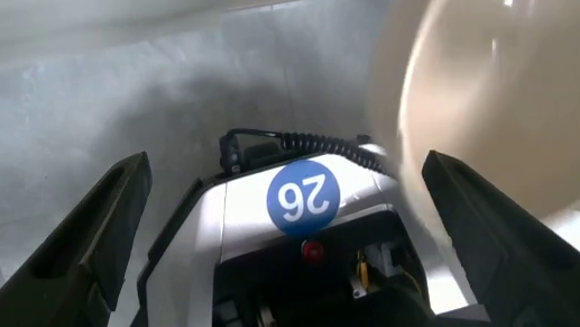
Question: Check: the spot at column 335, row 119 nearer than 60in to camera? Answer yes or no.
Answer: Yes

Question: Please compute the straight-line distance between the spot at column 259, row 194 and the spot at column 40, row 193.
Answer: 16.0in

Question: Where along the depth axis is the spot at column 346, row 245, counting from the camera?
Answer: 19.5in

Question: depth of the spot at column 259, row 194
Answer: 17.3in

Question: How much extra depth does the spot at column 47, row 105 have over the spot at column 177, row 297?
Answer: 5.1in

